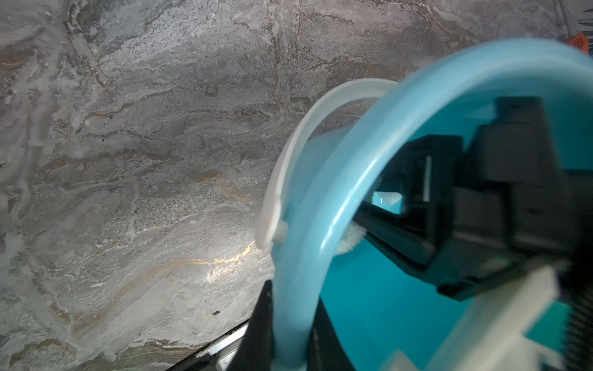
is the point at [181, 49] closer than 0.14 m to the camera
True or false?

false

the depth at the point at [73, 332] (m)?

0.205 m

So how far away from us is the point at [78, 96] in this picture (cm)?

18.5 cm

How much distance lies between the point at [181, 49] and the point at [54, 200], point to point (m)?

0.176 m

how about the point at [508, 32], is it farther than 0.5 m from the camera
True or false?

false

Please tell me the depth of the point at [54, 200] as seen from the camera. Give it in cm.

19.0 cm

